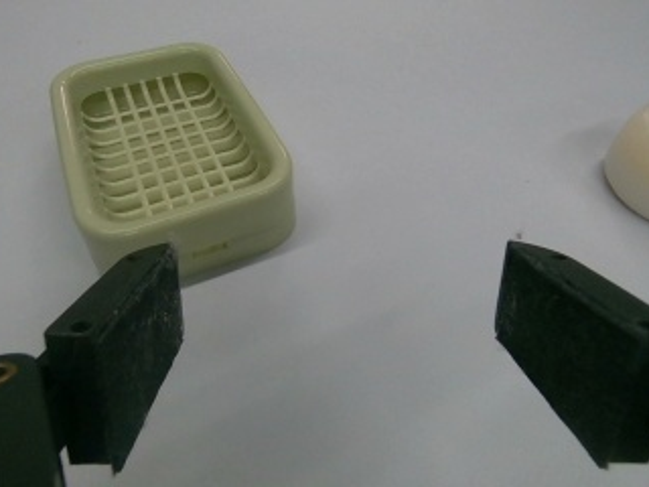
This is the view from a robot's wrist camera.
Query: Quick sanity check: the spot at pixel x=570, y=449 more than 6.9 cm out from the camera? Return a boolean.
Result: True
Query: Taking 20 cm as the threshold, is the spot at pixel x=560, y=303 beyond it from the camera? Return a boolean.
Result: False
Query: I need to know if the spot at pixel x=295, y=175 is closer than 30 cm to the camera. Return a boolean.
Result: True
Query: Can you measure the spot at pixel x=295, y=175 to the spot at pixel x=473, y=157?
Result: 9.3 cm.
Query: in the picture how much farther away the spot at pixel x=473, y=157 is than the spot at pixel x=422, y=394
Result: 7.9 cm.
Query: Are the camera and the spot at pixel x=161, y=118 more than 10 cm apart? Return a boolean.
Result: True
